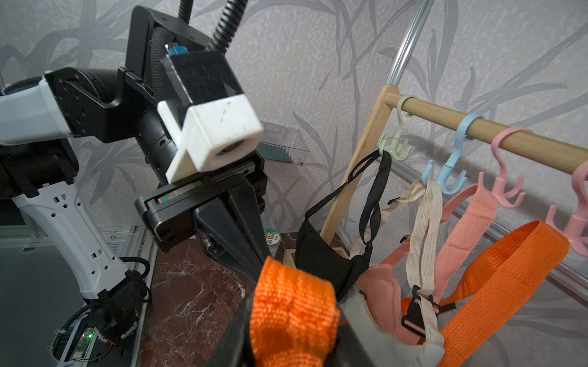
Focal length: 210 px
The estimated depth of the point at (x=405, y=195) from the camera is 427 millimetres.
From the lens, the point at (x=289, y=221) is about 932 millimetres away.
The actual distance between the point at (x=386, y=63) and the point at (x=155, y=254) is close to 958 millimetres.
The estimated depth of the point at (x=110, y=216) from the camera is 654 millimetres.
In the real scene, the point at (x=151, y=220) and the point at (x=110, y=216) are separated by 708 millimetres, point to point.
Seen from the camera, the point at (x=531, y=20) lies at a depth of 448 millimetres.
